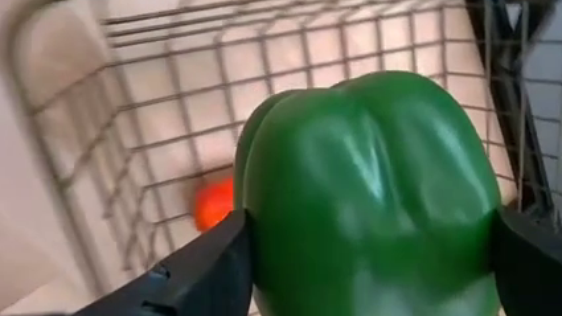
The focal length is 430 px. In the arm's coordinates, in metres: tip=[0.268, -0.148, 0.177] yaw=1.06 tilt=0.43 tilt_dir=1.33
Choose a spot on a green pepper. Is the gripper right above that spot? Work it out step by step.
Green pepper: pixel (366, 222)
Spot straight below the gripper: (368, 234)
Gap right in the picture: about -0.008 m
Gap up in the picture: about 0.008 m
Picture right, in the arm's axes = (cos(yaw), sin(yaw)) = (cos(1.06), sin(1.06)) = (0.489, 0.872)
Picture up, in the arm's axes = (-sin(yaw), cos(yaw)) = (-0.872, 0.489)
Move = gap right * picture right + gap up * picture up = -0.008 * (0.489, 0.872) + 0.008 * (-0.872, 0.489) = (-0.011, -0.003) m
New position = tip + move = (0.268, -0.148) + (-0.011, -0.003) = (0.257, -0.151) m
Length of the move = sqrt((-0.011)^2 + (-0.003)^2) = 0.011 m
Lined up (within 0.02 m)? 0.011 < 0.02, so yes
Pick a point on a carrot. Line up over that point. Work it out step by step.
Carrot: pixel (213, 201)
Spot straight below the gripper: (368, 234)
Gap right in the picture: about -0.016 m
Gap up in the picture: about -0.040 m (measured parallel to the ground, though from here the point appears above the landing spot)
Picture right, in the arm's axes = (cos(yaw), sin(yaw)) = (cos(1.06), sin(1.06)) = (0.489, 0.872)
Picture up, in the arm's axes = (-sin(yaw), cos(yaw)) = (-0.872, 0.489)
Move = gap right * picture right + gap up * picture up = -0.016 * (0.489, 0.872) + (-0.040) * (-0.872, 0.489) = (0.027, -0.034) m
New position = tip + move = (0.268, -0.148) + (0.027, -0.034) = (0.295, -0.182) m
Length of the move = sqrt(0.027^2 + (-0.034)^2) = 0.043 m
Lined up before the move (within 0.02 m)? 0.043 >= 0.02, so no
